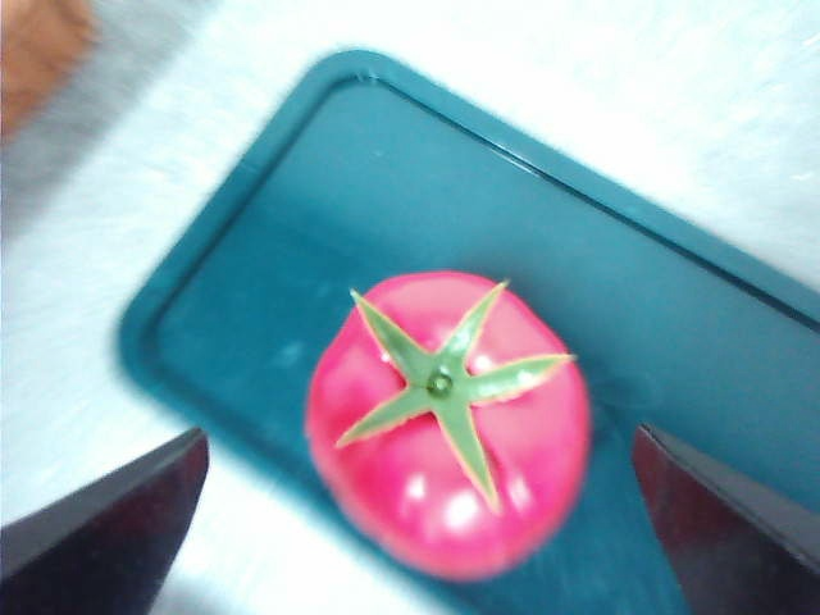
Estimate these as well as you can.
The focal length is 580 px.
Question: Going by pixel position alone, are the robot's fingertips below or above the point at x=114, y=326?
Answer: Below

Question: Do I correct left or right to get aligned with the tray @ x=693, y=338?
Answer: Right

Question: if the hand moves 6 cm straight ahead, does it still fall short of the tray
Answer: Yes

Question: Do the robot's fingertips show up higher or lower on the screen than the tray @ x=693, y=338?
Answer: Lower

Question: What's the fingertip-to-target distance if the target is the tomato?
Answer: 1.2 cm

